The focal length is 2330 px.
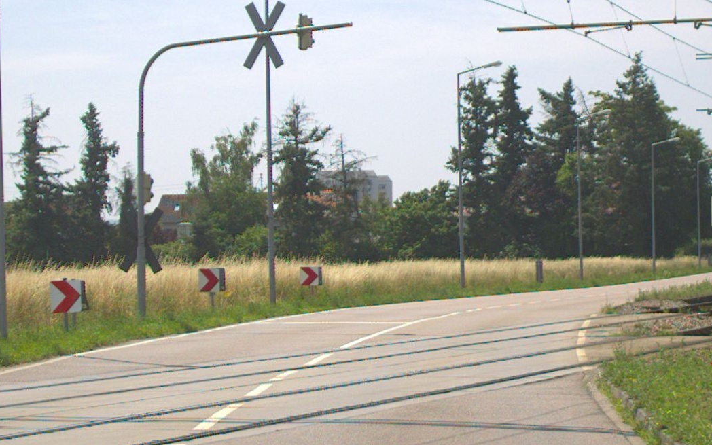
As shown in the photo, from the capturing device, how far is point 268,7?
1697 inches

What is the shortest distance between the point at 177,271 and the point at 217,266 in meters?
1.28

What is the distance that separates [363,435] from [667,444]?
2263 millimetres

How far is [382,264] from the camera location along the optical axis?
2934 inches

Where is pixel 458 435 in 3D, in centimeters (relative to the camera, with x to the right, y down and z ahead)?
(76, 156, 1716)

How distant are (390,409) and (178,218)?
78.9 feet

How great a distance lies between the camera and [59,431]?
18.1 metres

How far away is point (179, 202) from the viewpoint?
43.6 m

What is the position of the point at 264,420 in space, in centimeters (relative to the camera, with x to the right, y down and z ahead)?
(-74, 160, 1889)

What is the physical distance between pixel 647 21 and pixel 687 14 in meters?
0.78

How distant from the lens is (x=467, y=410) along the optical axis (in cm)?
1967

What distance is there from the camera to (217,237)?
50033mm

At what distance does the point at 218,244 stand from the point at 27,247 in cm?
1691

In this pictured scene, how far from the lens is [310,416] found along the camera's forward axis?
19.5 m

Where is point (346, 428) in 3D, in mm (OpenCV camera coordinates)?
(-76, 1568, 17807)

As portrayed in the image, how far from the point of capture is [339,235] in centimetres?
6294

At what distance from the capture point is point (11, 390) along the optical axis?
23702 mm
